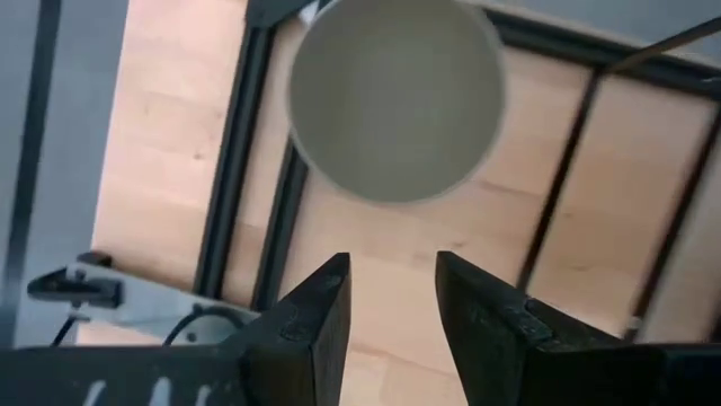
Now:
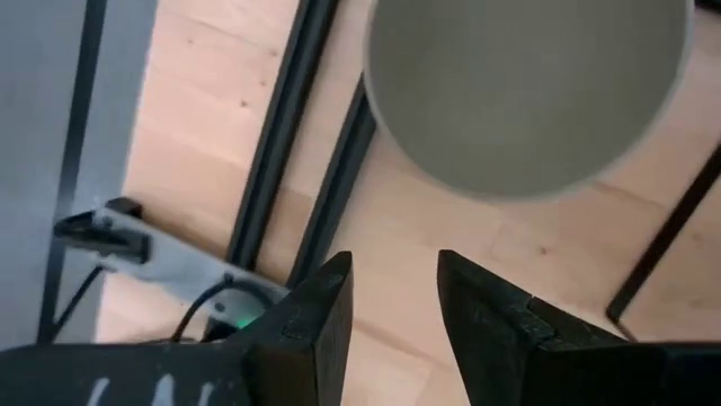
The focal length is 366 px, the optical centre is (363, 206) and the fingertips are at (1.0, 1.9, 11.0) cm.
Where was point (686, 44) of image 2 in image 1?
[506, 75]
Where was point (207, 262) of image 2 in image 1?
[177, 296]
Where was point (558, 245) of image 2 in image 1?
[468, 237]
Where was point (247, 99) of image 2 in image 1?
[200, 152]
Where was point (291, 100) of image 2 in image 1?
[237, 149]
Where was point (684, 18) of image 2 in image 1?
[498, 60]
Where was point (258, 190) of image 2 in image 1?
[217, 226]
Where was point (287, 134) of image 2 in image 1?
[237, 177]
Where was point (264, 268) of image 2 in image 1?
[229, 295]
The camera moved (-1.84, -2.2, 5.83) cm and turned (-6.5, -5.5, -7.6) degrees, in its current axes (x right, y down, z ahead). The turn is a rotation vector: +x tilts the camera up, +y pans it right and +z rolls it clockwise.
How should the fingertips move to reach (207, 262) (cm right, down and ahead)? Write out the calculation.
Same point in image 1: (177, 296)
Lens distortion: small
Corrected for the turn = (177, 296) rotated by (6.5, 5.5, 7.6) degrees = (215, 229)
Shift in y = 229 - 262 = -33 px
Pixels from centre = 229 - 206 = 23 px
Depth = (focal length * move down - pixels from centre * move ahead) / shift = (366 * (-2.2) - 23 * 5.83) / (-33) = (-805.2 - 134.09) / (-33) = -939.29 / (-33) = 28.5 cm
Right of the camera = (x - centre x) * depth / focal length = (207 - 363) * 28.5 / 366 = -12.1 cm
Down from the camera = (y - centre y) * depth / focal length = (262 - 206) * 28.5 / 366 = 4.4 cm
From the fingertips = (right, down, depth) - fingertips = (-12.1, 4.4, 28.5) - (1.0, 1.9, 11.0) = (-13.1, 2.5, 17.5) cm
Would closing now pinch that exact spot? no
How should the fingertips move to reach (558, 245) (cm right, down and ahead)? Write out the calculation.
Same point in image 1: (468, 237)
Lens distortion: small
Corrected for the turn = (468, 237) rotated by (6.5, 5.5, 7.6) degrees = (504, 212)
Shift in x = 504 - 558 = -54 px
Pixels from centre = 504 - 363 = 141 px
Depth = (focal length * move right - pixels from centre * move ahead) / shift = (366 * (-1.84) - 141 * 5.83) / (-54) = (-673.44 - 822.03) / (-54) = -1495.47 / (-54) = 27.7 cm
Right of the camera = (x - centre x) * depth / focal length = (558 - 363) * 27.7 / 366 = 14.8 cm
Down from the camera = (y - centre y) * depth / focal length = (245 - 206) * 27.7 / 366 = 3.0 cm
From the fingertips = (right, down, depth) - fingertips = (14.8, 3.0, 27.7) - (1.0, 1.9, 11.0) = (13.8, 1.1, 16.7) cm
Would closing now pinch that exact spot? no
